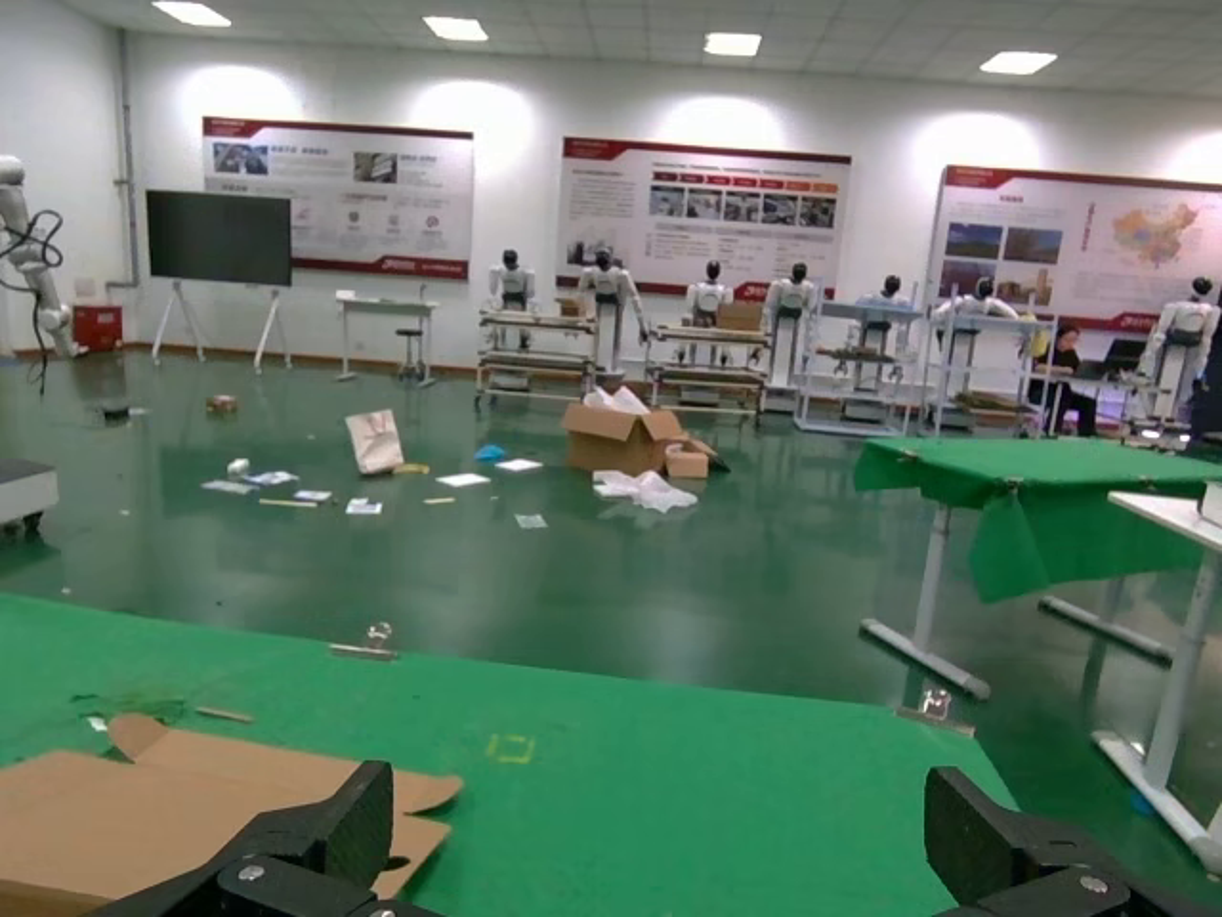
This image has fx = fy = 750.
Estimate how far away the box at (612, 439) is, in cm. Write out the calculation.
Actual size ≈ 58.6 cm
Edges: (570, 436), (665, 444)
Apparent size = sqrt((665 - 570)^2 + (444 - 436)^2) = 95 px
Distance = focal length * actual size / apparent size = 750 * 58.6 / 95 = 462.6 cm
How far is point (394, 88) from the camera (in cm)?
695.8
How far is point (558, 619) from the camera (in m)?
2.729
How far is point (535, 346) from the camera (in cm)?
705.2
